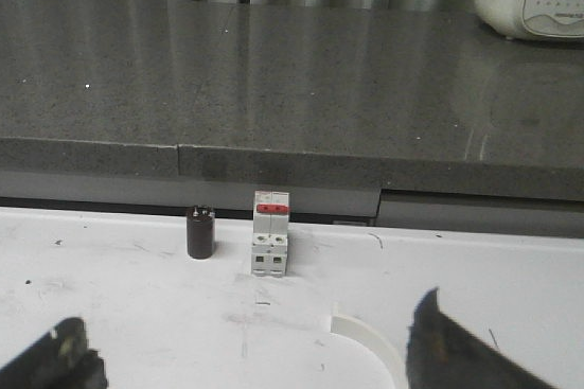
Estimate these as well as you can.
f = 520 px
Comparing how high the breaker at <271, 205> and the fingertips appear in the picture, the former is higher.
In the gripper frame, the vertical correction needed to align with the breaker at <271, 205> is 11 centimeters down.
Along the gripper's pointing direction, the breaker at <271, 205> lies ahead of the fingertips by 39 centimeters.
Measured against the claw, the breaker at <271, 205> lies right.
